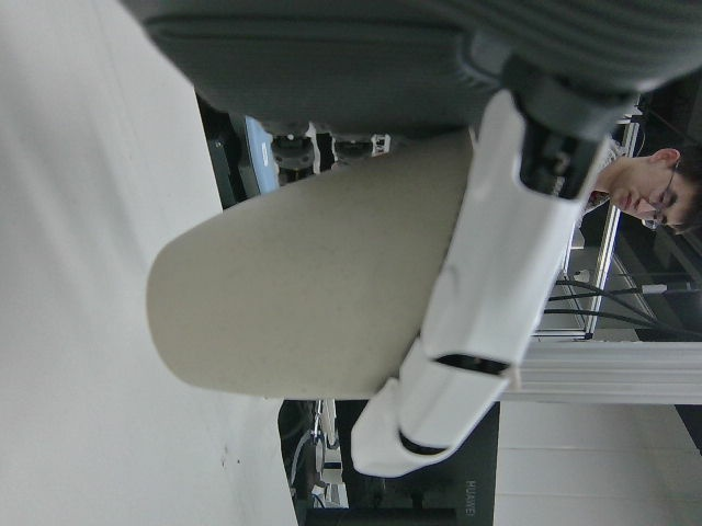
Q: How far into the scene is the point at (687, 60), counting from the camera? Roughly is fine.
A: roughly 6 cm
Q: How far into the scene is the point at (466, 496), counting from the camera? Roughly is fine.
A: roughly 104 cm
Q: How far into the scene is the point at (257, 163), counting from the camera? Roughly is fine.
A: roughly 56 cm
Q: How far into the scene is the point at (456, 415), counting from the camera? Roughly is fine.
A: roughly 10 cm
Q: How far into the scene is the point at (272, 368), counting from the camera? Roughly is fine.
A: roughly 12 cm
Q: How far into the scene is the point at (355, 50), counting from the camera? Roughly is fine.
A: roughly 8 cm
